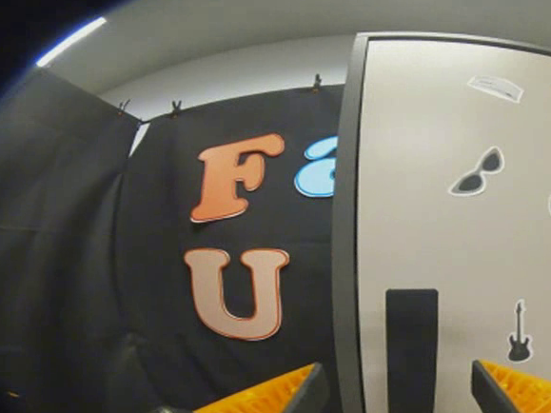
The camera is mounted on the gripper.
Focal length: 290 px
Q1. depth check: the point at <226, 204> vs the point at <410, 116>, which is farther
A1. The point at <226, 204>

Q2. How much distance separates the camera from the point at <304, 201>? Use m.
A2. Approx. 0.704 m

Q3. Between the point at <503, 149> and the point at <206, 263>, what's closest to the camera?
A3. The point at <503, 149>

